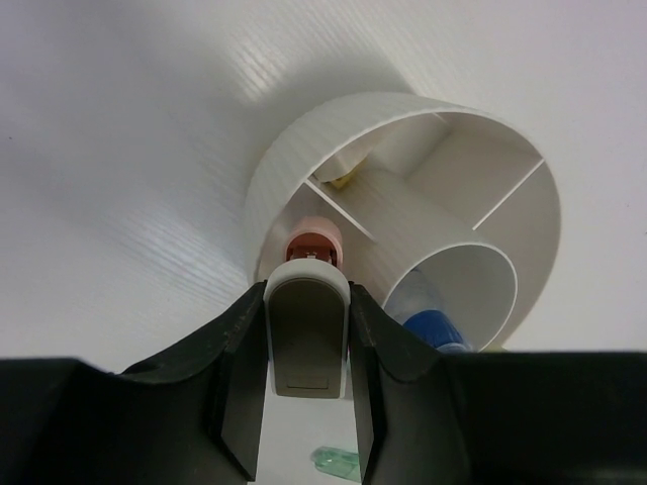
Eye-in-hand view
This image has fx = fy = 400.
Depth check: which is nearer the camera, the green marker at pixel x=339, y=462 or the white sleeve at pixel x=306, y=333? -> white sleeve
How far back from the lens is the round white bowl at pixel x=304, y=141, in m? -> 0.161
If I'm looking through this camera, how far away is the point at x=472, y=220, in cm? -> 17.3
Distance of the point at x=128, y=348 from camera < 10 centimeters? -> no
